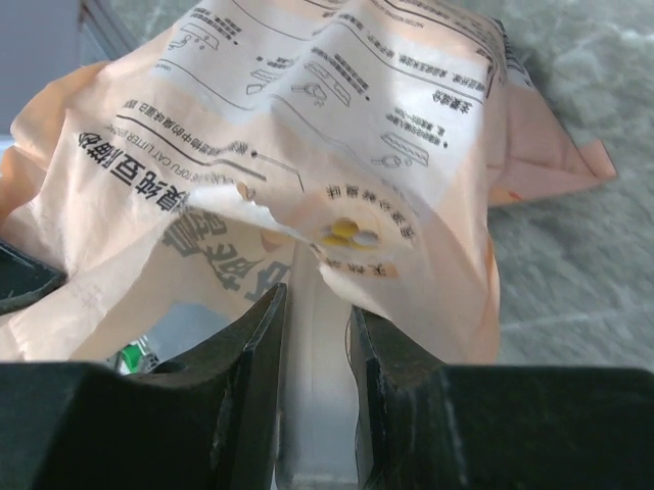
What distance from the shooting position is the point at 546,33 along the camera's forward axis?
0.701 feet

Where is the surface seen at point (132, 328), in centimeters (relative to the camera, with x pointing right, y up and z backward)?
(-6.9, -2.9, -13.7)

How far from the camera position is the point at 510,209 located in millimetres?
252

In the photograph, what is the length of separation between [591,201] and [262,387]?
0.698 ft

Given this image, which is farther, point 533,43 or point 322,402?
point 533,43

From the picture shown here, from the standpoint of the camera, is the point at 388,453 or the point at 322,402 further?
the point at 322,402

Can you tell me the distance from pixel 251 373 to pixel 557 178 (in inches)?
8.47

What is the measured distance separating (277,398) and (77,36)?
72.5 centimetres

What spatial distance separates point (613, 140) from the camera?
20.7 cm

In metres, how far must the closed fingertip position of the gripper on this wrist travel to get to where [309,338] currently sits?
0.03

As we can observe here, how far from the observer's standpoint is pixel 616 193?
212 mm

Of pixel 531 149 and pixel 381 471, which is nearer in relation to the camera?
pixel 381 471

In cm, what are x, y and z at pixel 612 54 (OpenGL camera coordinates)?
(13.8, 9.4, -19.7)

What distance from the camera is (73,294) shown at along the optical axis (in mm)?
140

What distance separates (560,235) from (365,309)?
175 millimetres

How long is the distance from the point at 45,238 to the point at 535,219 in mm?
259

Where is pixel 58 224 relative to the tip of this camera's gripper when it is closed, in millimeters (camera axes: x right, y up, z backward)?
(-114, 27, -23)

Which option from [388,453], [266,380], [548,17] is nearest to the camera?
[388,453]

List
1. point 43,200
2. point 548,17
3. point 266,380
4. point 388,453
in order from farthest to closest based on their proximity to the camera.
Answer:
point 548,17 → point 43,200 → point 266,380 → point 388,453

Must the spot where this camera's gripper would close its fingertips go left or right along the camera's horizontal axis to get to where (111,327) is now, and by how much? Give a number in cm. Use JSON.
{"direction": "left", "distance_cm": 7.0}

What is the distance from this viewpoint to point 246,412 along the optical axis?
7.6cm

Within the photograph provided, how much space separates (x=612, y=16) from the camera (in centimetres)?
19.4

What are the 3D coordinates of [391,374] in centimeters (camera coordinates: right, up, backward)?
(1.0, -2.3, -7.0)

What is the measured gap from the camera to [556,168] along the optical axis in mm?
227

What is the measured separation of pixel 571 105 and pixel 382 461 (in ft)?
0.73

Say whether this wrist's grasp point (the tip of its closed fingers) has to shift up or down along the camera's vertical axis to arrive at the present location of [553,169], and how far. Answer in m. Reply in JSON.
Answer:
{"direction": "up", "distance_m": 0.060}

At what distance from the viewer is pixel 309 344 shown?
0.13 meters
